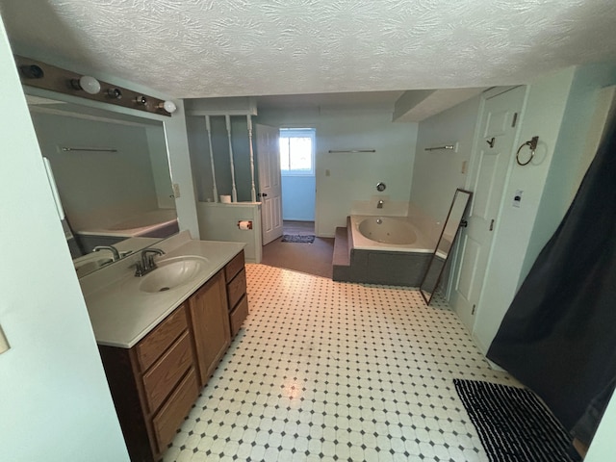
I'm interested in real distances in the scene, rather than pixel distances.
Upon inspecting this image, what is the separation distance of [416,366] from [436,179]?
218 cm

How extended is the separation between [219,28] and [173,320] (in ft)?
4.19

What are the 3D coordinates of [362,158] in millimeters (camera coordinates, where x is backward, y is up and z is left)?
(-4133, 1240, -928)

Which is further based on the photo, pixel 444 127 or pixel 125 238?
pixel 444 127

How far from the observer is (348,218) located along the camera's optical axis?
4.18 m

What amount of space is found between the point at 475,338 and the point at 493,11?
2155 millimetres

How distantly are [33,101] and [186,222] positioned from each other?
1.16 meters

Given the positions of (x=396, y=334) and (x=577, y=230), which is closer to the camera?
(x=577, y=230)

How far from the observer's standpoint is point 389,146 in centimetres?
402

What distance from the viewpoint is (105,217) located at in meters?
1.43

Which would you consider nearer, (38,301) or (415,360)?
(38,301)

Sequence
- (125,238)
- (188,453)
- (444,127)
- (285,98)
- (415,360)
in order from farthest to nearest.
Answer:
1. (285,98)
2. (444,127)
3. (415,360)
4. (125,238)
5. (188,453)

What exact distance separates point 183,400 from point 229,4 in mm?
1772

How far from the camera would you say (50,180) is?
608mm

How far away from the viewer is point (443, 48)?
1061 millimetres

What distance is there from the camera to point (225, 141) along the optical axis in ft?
11.9

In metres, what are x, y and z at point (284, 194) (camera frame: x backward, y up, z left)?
(-5.70, 0.85, 0.55)

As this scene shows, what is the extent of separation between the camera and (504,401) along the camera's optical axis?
1510mm

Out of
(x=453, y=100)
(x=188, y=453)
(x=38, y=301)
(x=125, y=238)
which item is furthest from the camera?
(x=453, y=100)

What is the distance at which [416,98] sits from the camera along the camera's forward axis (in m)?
2.63

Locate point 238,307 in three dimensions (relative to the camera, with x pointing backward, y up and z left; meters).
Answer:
(-1.99, -0.63, 0.57)

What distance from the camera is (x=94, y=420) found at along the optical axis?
30.1 inches

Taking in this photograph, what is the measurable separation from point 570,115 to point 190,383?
2549 mm
